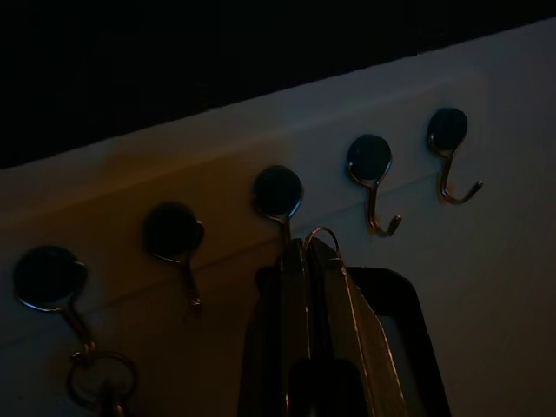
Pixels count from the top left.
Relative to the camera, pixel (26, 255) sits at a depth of 0.10 m.
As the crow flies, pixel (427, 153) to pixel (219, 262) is 0.10 m.
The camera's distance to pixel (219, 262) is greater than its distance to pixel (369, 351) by 0.06 m.
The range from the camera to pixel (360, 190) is 0.15 m.
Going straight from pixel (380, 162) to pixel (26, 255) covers 0.13 m.
